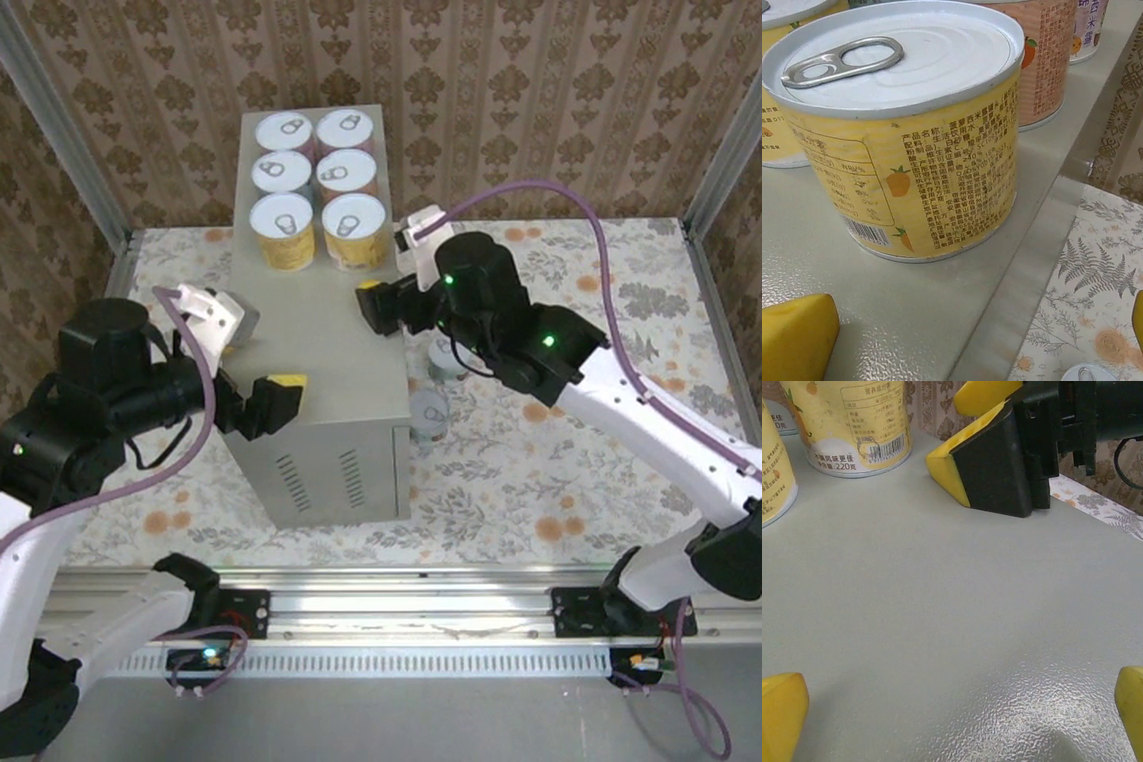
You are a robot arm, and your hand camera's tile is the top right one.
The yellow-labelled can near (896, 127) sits 5.9 cm from the gripper's fingertips.
